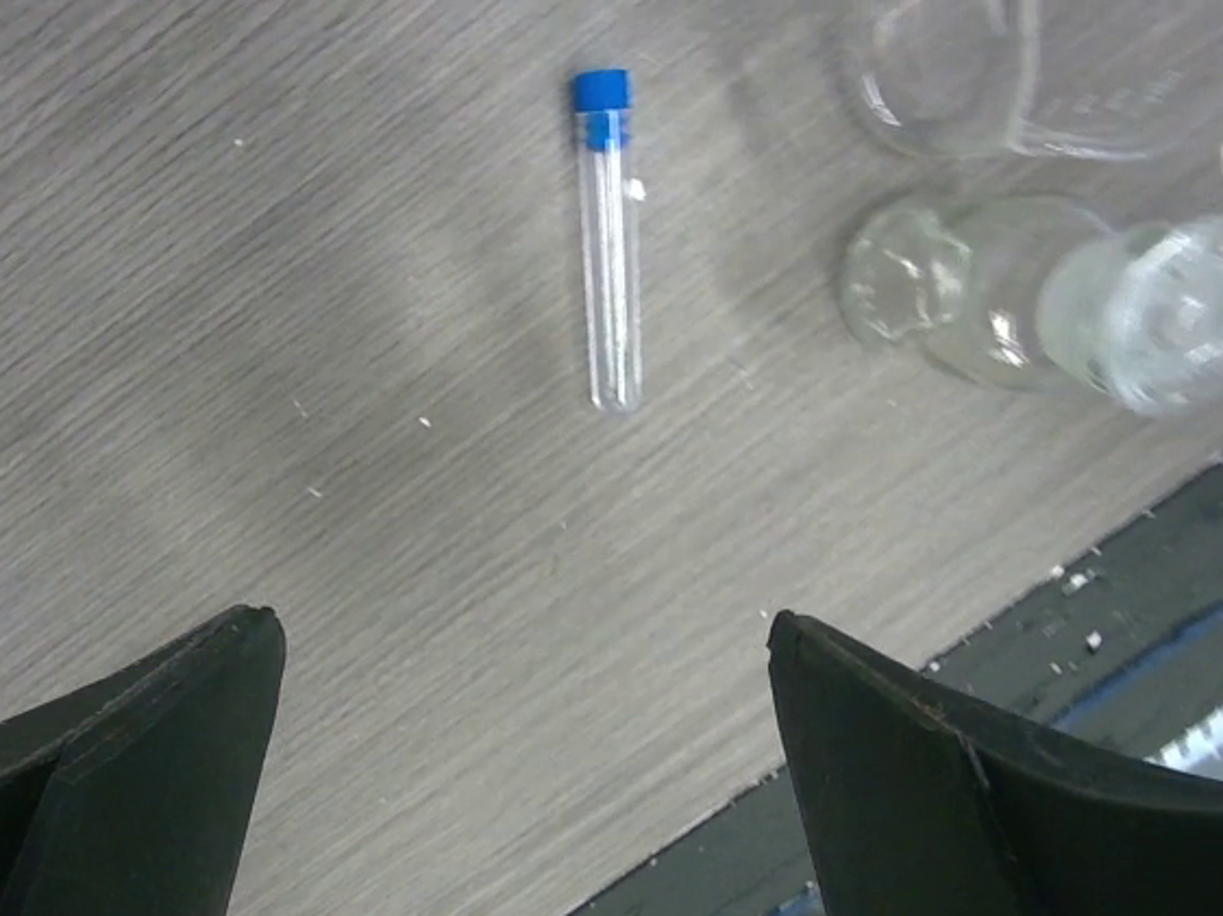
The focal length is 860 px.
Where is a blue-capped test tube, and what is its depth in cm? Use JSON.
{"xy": [601, 88], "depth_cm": 19.8}
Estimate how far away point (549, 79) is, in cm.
20.4
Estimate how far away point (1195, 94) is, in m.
0.244
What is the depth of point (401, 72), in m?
0.196
